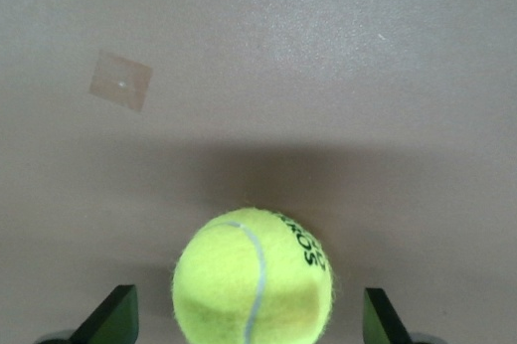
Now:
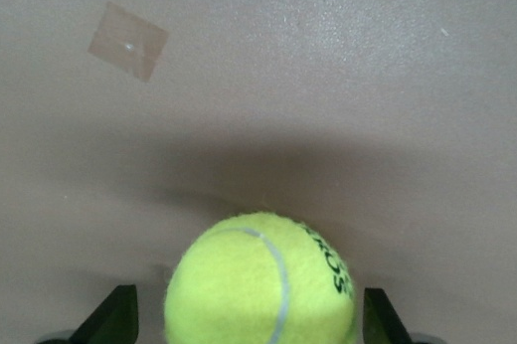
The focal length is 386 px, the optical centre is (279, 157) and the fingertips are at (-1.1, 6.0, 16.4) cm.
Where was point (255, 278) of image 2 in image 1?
[237, 259]
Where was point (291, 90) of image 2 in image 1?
[260, 103]
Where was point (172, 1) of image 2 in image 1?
[152, 42]
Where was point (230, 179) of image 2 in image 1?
[218, 184]
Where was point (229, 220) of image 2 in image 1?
[218, 217]
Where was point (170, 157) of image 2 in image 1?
[166, 170]
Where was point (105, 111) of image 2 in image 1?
[109, 140]
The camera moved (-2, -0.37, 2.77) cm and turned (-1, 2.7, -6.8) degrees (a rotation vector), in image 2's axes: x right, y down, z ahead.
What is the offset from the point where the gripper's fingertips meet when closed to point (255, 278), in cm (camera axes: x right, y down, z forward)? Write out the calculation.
Match in image 1: (237, 259)
Lens distortion: small
Without the rotation = (237, 259) rotated by (1, -2.7, 6.8) degrees = (207, 246)
Parallax in x = 207 − 255 = -48 px
Pixels from centre = 207 − 279 = -72 px
Depth = (focal length × move right − pixels from centre × move ahead) ÷ parallax = (386 × (-2) − (-72) × 2.77) ÷ (-48) = (-772 − (-199.44)) ÷ (-48) = -572.56 ÷ (-48) = 11.9 cm
Right of the camera = (x − centre x) × depth ÷ focal length = (255 − 279) × 11.9 ÷ 386 = -0.7 cm
Down from the camera = (y − centre y) × depth ÷ focal length = (278 − 157) × 11.9 ÷ 386 = 3.7 cm
Offset = (right, down, depth) − fingertips = (-0.7, 3.7, 11.9) − (-1.1, 6.0, 16.4) = (0.4, -2.3, -4.5) cm
If I closed now, would that point be between the fingertips? no
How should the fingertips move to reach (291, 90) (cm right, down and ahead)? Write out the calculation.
Match in image 1: (260, 103)
Lens distortion: small
Without the rotation = (260, 103) rotated by (1, -2.7, 6.8) degrees = (249, 93)
Parallax in x = 249 − 291 = -42 px
Pixels from centre = 249 − 279 = -30 px
Depth = (focal length × move right − pixels from centre × move ahead) ÷ parallax = (386 × (-2) − (-30) × 2.77) ÷ (-42) = (-772 − (-83.1)) ÷ (-42) = -688.9 ÷ (-42) = 16.4 cm
Right of the camera = (x − centre x) × depth ÷ focal length = (291 − 279) × 16.4 ÷ 386 = 0.5 cm
Down from the camera = (y − centre y) × depth ÷ focal length = (90 − 157) × 16.4 ÷ 386 = -2.8 cm
Offset = (right, down, depth) − fingertips = (0.5, -2.8, 16.4) − (-1.1, 6.0, 16.4) = (1.6, -8.8, 0.0) cm
If I closed now, would that point be between the fingertips? no
